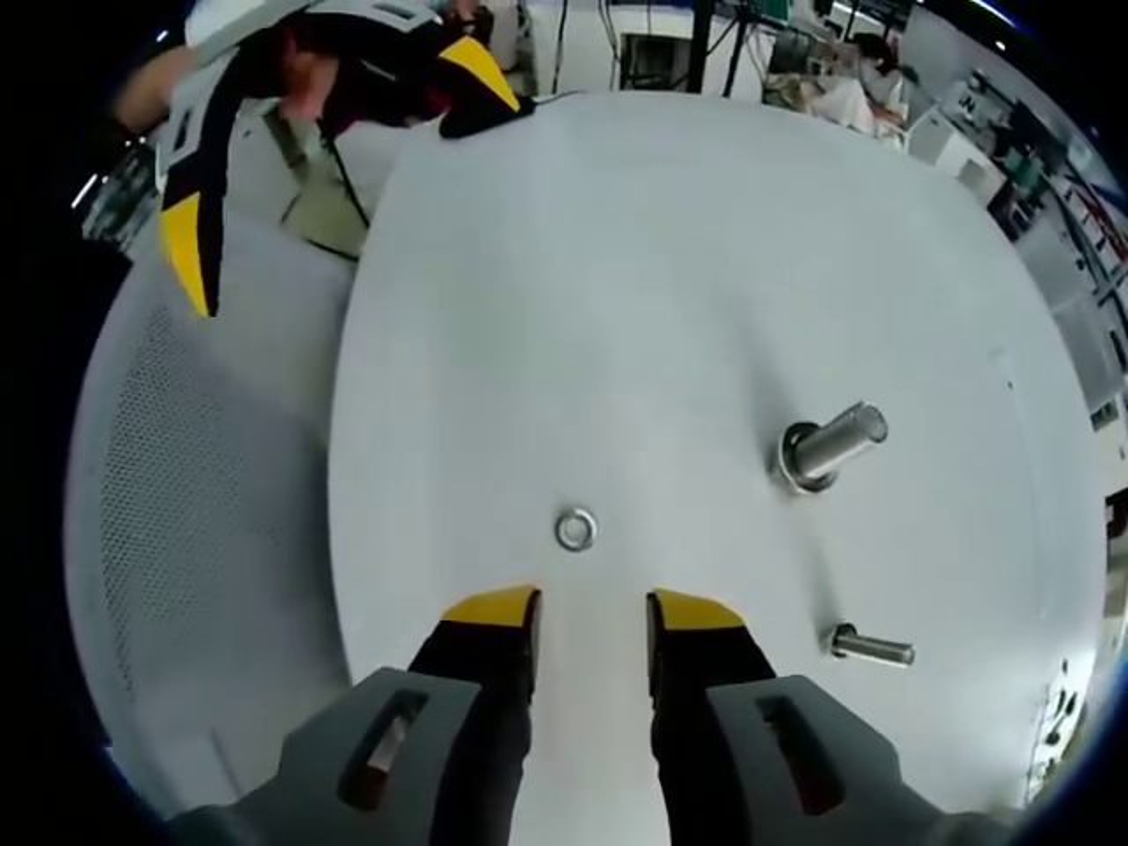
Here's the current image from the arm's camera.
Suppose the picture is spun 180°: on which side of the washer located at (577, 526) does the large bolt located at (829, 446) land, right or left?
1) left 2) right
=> 1) left
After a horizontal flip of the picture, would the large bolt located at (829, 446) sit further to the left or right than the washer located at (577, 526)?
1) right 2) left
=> 2) left
